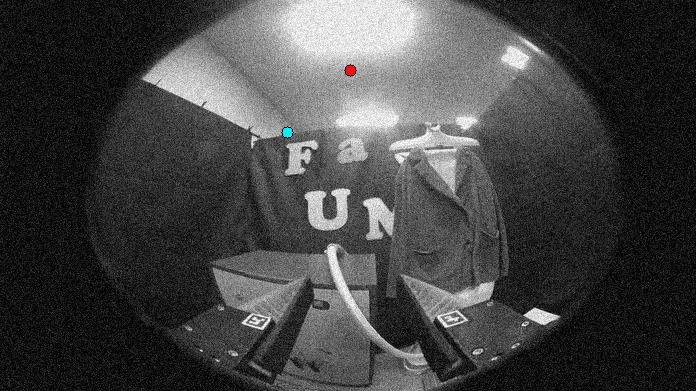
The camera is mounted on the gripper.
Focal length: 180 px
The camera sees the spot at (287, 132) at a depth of 2.65 meters.
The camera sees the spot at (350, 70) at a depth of 1.64 meters.
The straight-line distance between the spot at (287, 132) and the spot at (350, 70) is 1.57 meters.
